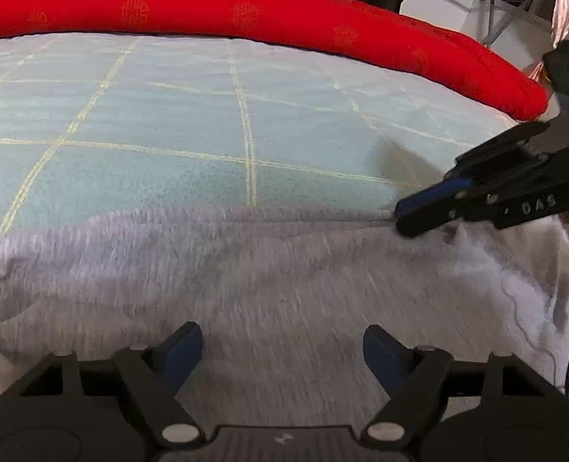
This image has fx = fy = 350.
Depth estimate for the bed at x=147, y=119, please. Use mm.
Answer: 295
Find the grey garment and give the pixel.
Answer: x=240, y=279
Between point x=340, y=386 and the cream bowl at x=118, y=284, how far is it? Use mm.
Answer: not in the image
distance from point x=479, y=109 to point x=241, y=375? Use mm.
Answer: 830
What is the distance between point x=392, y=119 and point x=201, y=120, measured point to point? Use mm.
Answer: 267
